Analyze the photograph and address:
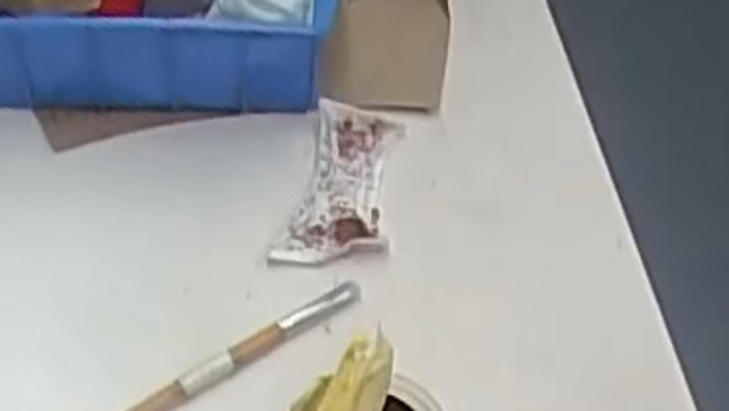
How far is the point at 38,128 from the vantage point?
2.062 feet

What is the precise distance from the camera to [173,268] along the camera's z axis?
1.912 feet

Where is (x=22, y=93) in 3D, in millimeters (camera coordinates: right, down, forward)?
(-178, -58, 631)

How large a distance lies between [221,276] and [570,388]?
173 millimetres

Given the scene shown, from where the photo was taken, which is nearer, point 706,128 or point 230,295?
point 706,128

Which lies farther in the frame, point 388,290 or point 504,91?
point 504,91

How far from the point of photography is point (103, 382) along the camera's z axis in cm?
54.2

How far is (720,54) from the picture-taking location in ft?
1.417

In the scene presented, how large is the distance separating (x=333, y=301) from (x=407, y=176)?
0.080 meters

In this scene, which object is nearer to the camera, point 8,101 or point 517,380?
point 517,380

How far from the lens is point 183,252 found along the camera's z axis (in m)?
0.588

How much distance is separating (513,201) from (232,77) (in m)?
0.156

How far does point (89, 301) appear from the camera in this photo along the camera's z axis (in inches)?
21.95

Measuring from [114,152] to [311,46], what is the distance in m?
0.116

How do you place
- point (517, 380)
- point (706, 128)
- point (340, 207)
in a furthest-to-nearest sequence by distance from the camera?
point (340, 207) → point (517, 380) → point (706, 128)

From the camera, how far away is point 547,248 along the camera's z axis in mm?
584

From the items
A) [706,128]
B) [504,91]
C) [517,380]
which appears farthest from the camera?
[504,91]

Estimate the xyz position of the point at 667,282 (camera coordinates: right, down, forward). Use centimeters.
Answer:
(13.8, 3.5, 55.7)

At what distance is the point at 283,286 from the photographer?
0.567 metres

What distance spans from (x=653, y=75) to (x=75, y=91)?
321 millimetres

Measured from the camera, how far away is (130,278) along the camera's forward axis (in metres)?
0.571

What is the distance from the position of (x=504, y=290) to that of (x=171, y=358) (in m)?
0.156

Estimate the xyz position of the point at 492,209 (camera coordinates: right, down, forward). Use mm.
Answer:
(61, 2, 586)
